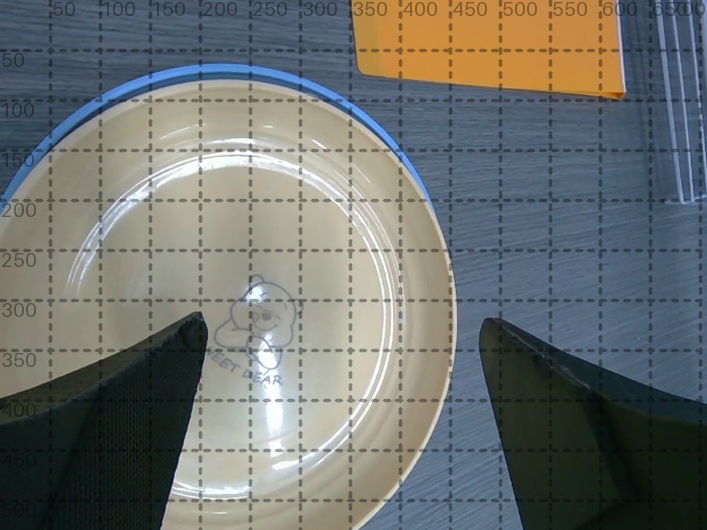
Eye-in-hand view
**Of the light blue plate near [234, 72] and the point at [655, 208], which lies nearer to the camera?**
The light blue plate near [234, 72] is nearer the lens.

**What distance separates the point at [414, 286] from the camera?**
0.238 meters, roughly.

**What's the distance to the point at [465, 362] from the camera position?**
The depth is 0.295 meters.

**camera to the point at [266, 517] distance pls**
Maybe 0.196 meters.

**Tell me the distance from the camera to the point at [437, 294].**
About 0.236 meters.

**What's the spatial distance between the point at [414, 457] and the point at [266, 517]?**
I'd say 0.072 meters.

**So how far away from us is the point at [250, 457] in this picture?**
The depth is 0.202 meters.

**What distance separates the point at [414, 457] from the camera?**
The depth is 0.217 meters.

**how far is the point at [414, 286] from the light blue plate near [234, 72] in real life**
~0.131 meters

